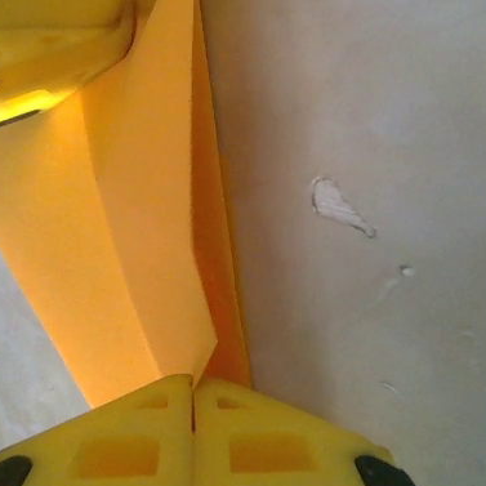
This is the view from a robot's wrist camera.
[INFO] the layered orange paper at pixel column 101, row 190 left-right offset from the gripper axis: 2 centimeters left
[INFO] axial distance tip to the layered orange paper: 4 centimeters
